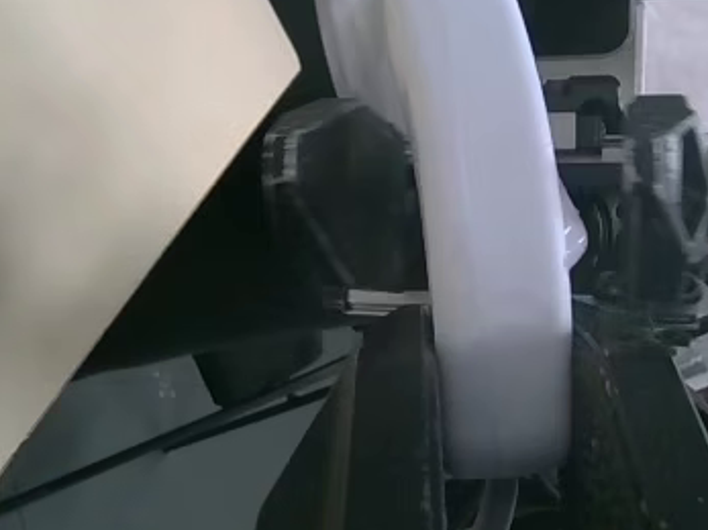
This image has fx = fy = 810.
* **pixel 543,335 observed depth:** 7.9 cm
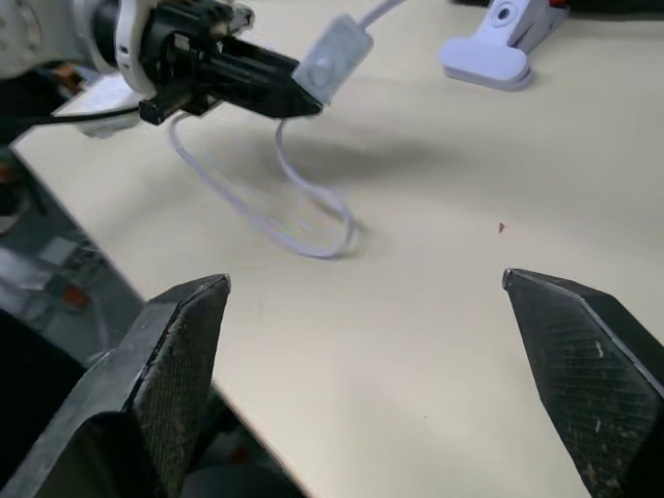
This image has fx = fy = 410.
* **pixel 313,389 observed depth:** 19.8 cm
